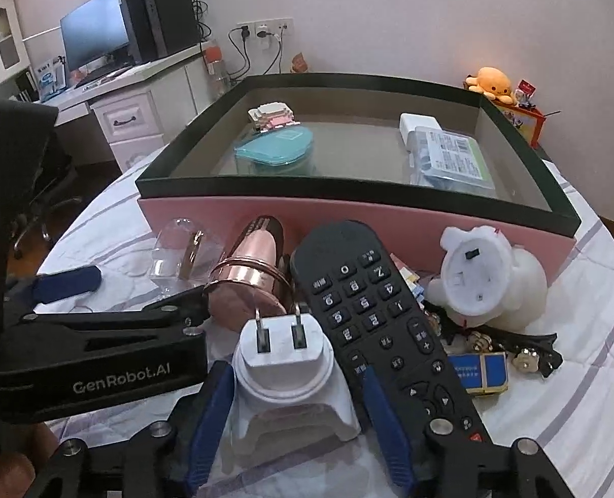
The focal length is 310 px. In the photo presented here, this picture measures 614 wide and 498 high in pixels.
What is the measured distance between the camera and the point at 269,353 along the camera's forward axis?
0.100 metres

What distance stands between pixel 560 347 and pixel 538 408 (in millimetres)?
46

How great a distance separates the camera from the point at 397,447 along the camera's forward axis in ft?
0.224

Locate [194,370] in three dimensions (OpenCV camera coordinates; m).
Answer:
(-0.040, 0.042, 0.099)

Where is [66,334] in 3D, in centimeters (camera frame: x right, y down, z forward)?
(-8.0, 2.6, 7.9)

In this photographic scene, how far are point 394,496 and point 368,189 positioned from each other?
14.8cm

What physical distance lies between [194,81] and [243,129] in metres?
1.059

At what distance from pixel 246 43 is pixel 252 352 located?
1.478 metres

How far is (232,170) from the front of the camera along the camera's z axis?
276mm

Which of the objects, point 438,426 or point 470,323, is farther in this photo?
point 470,323

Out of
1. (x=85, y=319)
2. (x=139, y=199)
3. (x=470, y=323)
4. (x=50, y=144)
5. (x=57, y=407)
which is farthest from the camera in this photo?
(x=50, y=144)

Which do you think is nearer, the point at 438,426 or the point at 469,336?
the point at 438,426

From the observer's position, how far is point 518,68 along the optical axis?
96.3 centimetres

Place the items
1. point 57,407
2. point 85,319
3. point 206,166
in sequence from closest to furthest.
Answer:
point 57,407, point 85,319, point 206,166

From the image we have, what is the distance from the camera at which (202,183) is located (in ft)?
0.574

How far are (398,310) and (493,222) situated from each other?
8.0cm

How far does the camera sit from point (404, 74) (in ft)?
3.828

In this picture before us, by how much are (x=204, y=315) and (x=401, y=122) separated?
0.896ft

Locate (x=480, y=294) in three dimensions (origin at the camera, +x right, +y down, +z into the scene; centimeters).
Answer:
(7.9, 1.8, 12.7)

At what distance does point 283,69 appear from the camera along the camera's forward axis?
126.2 centimetres

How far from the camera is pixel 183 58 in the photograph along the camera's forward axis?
3.329ft

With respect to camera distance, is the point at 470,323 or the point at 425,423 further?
the point at 470,323

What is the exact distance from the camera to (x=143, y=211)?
0.194 metres
